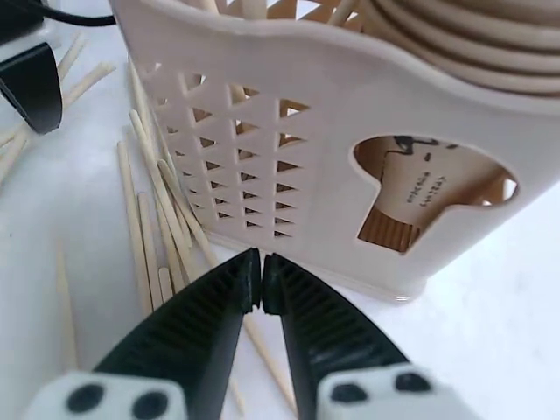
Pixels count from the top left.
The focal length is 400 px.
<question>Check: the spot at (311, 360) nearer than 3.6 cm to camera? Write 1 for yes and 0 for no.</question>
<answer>0</answer>
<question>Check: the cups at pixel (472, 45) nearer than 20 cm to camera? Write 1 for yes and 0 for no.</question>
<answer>1</answer>
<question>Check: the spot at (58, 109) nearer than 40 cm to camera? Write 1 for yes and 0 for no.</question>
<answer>1</answer>
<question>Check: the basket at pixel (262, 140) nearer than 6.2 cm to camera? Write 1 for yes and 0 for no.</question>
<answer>0</answer>
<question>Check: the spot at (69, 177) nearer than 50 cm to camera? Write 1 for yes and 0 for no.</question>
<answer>1</answer>
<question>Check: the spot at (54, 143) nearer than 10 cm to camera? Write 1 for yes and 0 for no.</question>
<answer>0</answer>
